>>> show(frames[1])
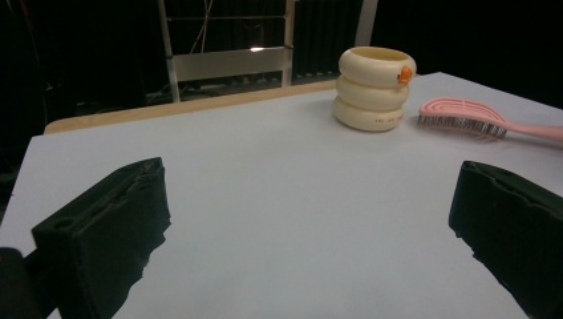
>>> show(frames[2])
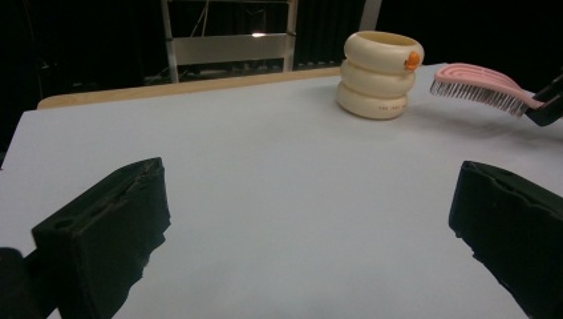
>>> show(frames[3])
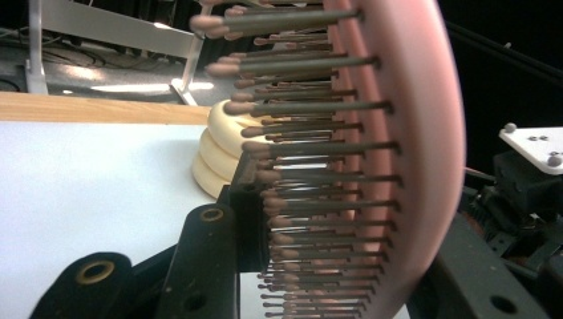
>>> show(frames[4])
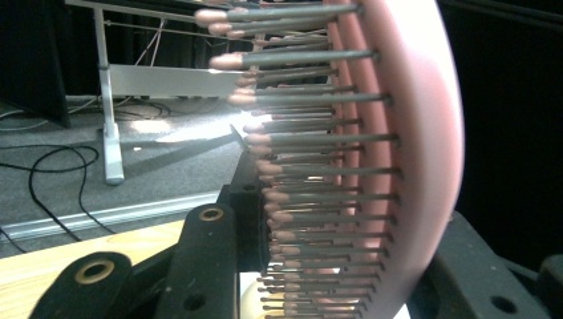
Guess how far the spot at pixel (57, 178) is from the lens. It's roughly 121.6cm from the lens.
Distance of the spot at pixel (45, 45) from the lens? I'd say 113.5cm.
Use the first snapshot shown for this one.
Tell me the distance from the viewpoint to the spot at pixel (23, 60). It's 103.1cm away.
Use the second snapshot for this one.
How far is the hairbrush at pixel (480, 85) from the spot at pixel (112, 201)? My estimate is 42.2cm.
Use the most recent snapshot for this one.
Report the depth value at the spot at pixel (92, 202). Looks like 115.6cm.
